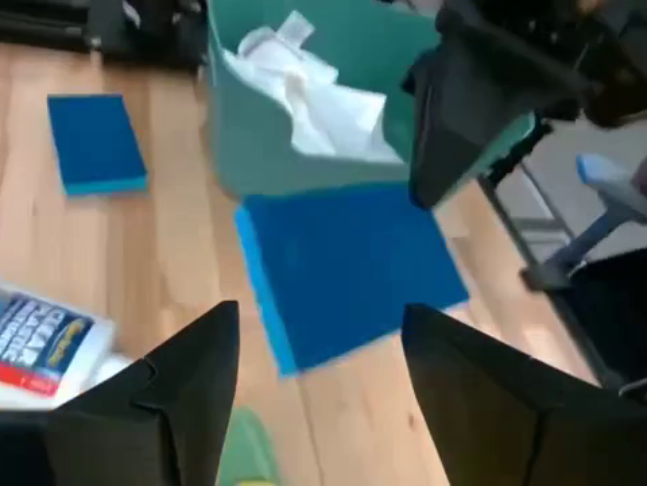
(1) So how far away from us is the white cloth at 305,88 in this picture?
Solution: ~37.9 centimetres
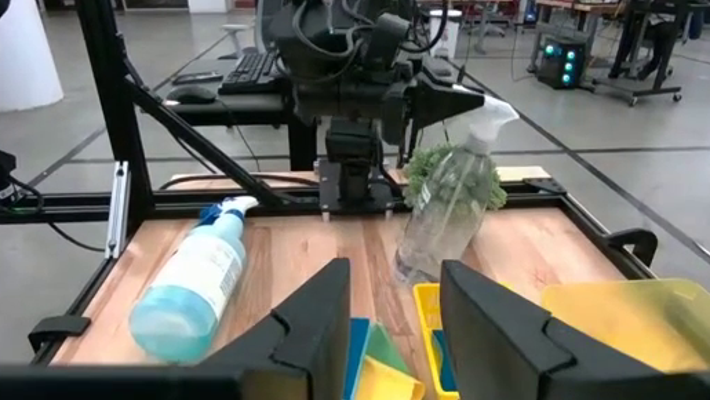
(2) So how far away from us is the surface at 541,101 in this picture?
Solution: ~443.8 centimetres
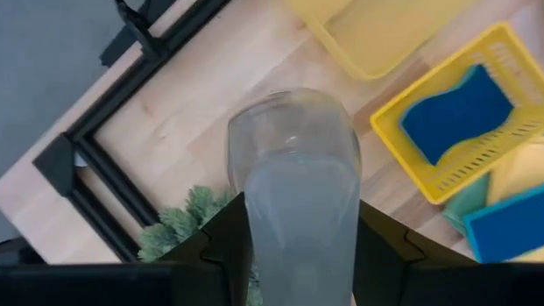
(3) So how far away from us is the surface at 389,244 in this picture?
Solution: ~6.6 centimetres
